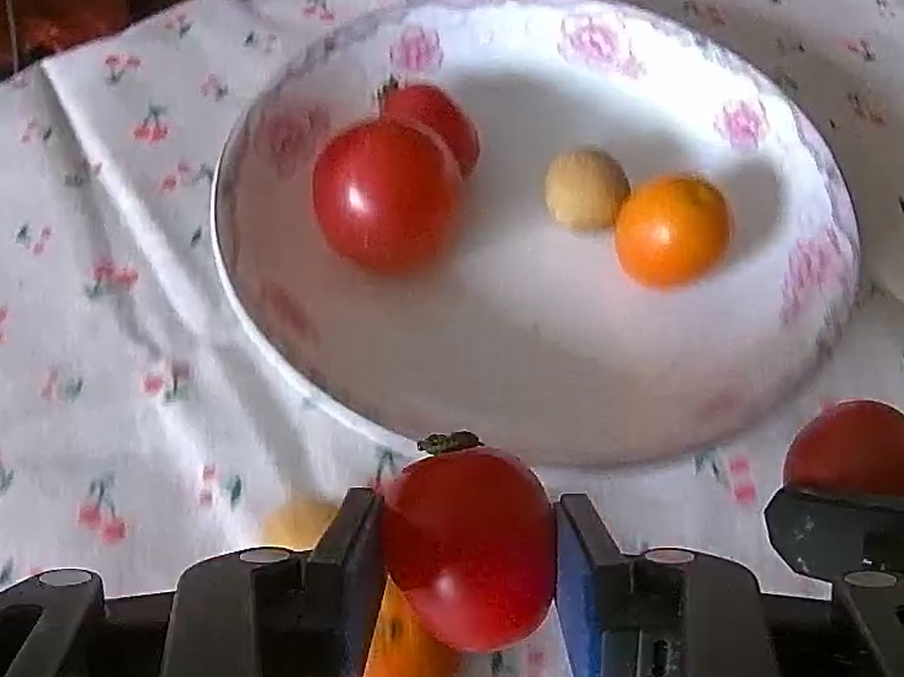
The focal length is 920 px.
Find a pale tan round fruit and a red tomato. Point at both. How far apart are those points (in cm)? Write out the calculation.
Pale tan round fruit: at (586, 190), depth ~ 26.2 cm
Red tomato: at (472, 563), depth ~ 13.5 cm
Offset in the image plane ~ 7.8 cm
Depth offset = 26.2 - 13.5 = 12.7 cm
Distance = sqrt(offset in the image plane**2 + depth offset**2) = sqrt(7.8**2 + 12.7**2) = 14.9 cm
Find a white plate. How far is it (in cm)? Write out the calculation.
Location: (543, 384)
Opposite edges: (215, 200), (862, 251)
Apparent size = sqrt((862 - 215)**2 + (251 - 200)**2) = 649 px
Actual size ~ 17.9 cm
Depth = focal length * actual size / apparent size = 920 * 17.9 / 649 = 25.4 cm
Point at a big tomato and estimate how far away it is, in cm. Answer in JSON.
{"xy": [386, 196], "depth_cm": 23.8}
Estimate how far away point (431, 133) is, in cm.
24.7
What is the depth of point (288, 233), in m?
0.254
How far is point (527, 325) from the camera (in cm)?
25.5
